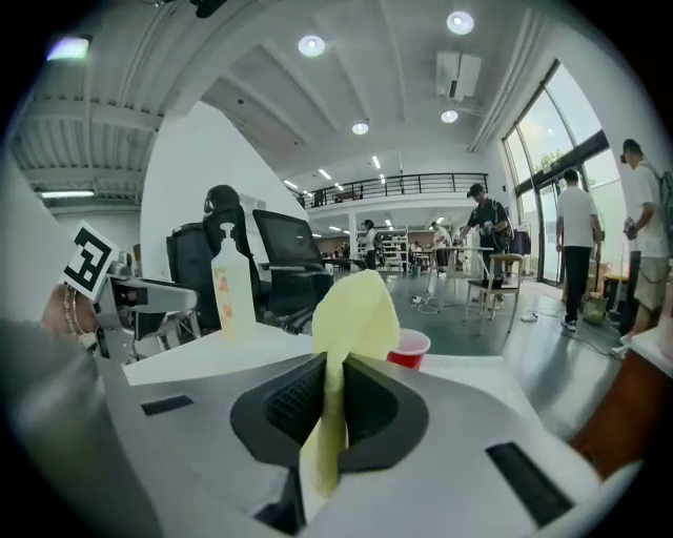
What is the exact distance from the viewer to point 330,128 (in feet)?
14.31

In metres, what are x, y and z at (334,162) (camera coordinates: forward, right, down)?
(5.272, -0.066, -4.240)

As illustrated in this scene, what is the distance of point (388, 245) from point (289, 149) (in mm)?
5360

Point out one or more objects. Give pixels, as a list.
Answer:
- cloth (345, 353)

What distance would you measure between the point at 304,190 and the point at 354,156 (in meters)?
2.57

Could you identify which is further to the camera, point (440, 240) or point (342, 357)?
point (440, 240)

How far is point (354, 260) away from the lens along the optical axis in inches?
41.62

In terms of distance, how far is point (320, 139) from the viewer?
4743 mm

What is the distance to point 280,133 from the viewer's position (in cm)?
437.0

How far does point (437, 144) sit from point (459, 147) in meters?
0.77

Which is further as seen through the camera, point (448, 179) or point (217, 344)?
point (448, 179)

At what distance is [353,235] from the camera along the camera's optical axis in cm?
571.4

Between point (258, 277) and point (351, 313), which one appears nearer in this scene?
point (351, 313)

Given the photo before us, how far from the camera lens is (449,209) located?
4.66 m

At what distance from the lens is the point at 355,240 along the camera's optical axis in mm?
5724

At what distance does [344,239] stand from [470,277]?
4.93m

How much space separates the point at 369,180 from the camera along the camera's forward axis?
5.33 m

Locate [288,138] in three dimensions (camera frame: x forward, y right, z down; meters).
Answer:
(4.625, -1.758, -4.993)
